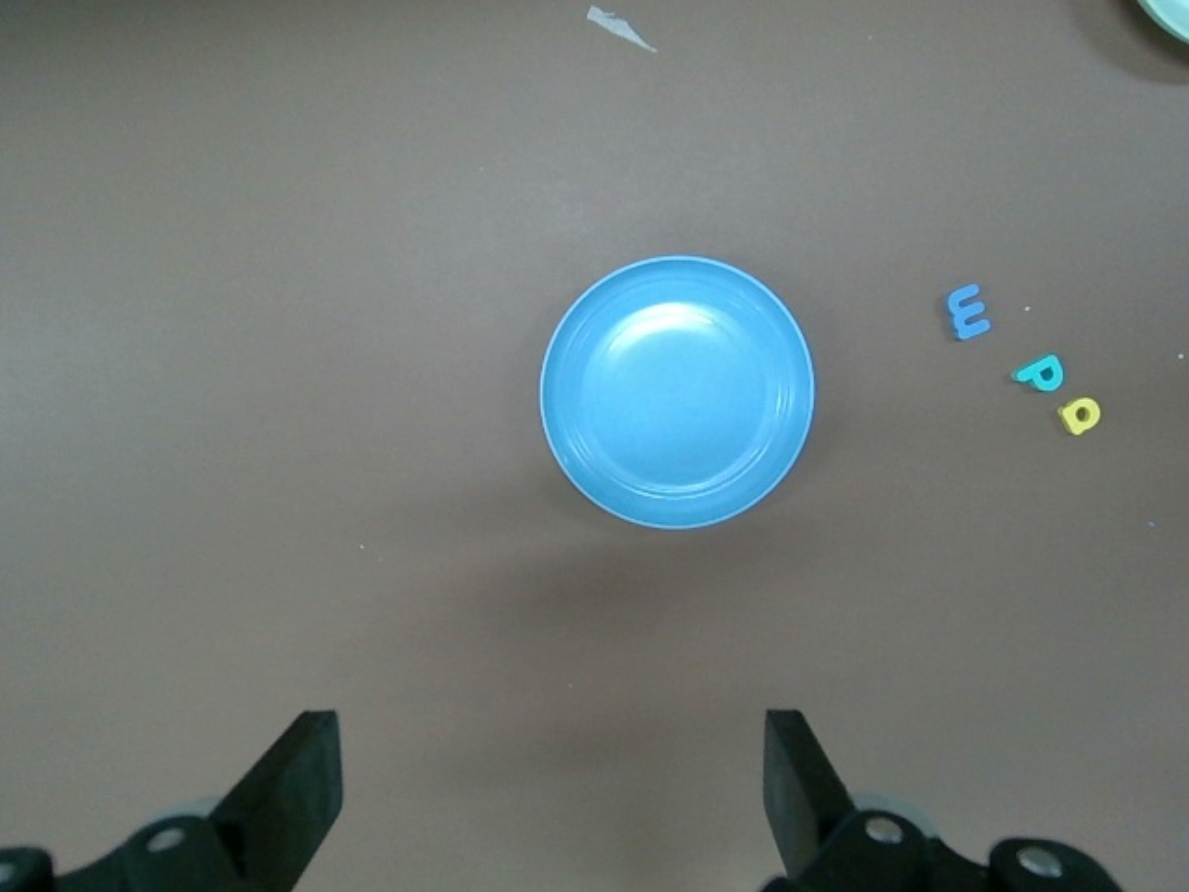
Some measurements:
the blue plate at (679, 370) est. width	19.6 cm
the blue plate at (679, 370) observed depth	53.4 cm
